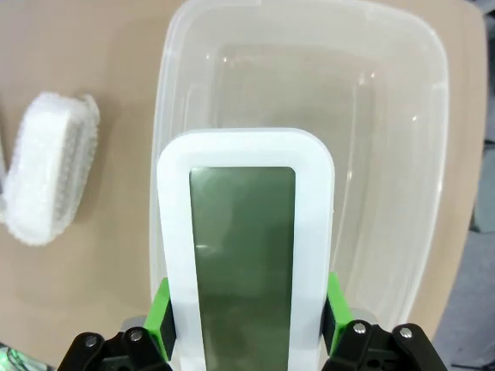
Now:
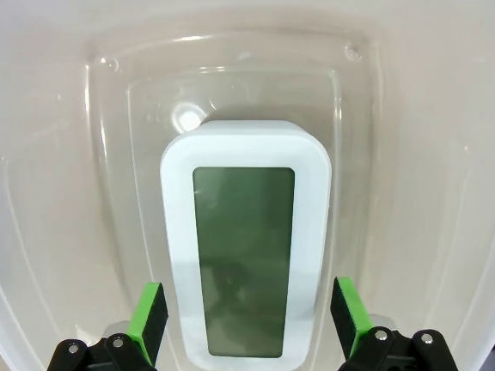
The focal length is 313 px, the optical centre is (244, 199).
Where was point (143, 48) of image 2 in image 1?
[257, 59]
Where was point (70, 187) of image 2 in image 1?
[199, 126]
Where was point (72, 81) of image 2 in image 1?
[212, 67]
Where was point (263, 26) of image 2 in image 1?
[322, 60]
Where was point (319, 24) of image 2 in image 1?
[349, 63]
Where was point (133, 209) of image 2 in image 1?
hidden
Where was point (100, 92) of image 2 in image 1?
[227, 77]
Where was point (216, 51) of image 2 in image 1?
[297, 68]
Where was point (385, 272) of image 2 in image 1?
[378, 208]
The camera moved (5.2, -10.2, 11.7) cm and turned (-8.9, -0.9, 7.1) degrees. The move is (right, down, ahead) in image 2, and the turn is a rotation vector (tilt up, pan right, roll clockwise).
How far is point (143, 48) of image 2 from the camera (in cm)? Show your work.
Same point in image 1: (257, 59)
Lens distortion: too large to triangulate
Estimated depth ≈ 14.8 cm
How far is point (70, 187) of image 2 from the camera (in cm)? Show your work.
Same point in image 1: (199, 126)
Lens distortion: too large to triangulate
Estimated depth ≈ 16.3 cm
